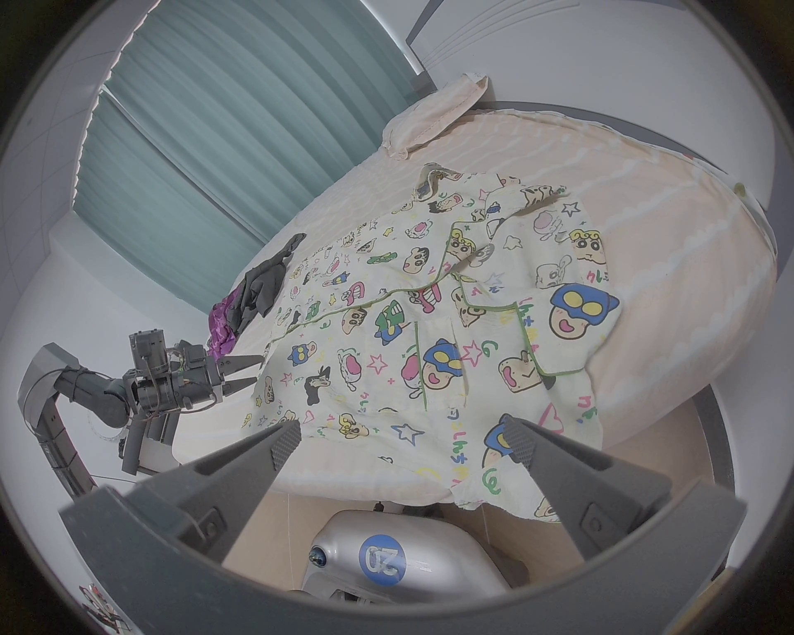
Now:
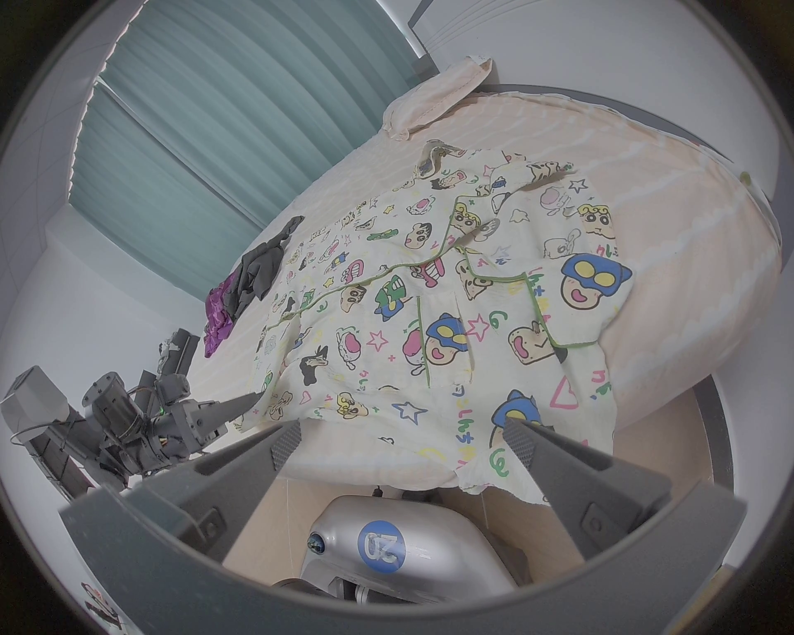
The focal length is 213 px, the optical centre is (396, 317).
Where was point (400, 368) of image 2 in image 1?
[398, 391]
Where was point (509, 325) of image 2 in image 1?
[499, 354]
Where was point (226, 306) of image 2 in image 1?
[229, 322]
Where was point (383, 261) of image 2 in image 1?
[383, 284]
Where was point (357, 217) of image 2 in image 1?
[358, 237]
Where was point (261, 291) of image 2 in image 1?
[263, 308]
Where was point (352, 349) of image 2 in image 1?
[353, 370]
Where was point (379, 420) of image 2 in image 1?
[379, 440]
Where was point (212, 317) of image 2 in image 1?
[215, 332]
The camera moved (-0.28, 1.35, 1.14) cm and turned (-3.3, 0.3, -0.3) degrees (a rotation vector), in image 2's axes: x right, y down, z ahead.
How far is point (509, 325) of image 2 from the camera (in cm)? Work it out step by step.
In image 1: (499, 354)
Lens distortion: too large to triangulate
Estimated depth ~ 13.1 cm
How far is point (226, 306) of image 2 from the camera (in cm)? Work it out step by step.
In image 1: (229, 322)
Lens distortion: too large to triangulate
Estimated depth ~ 59.0 cm
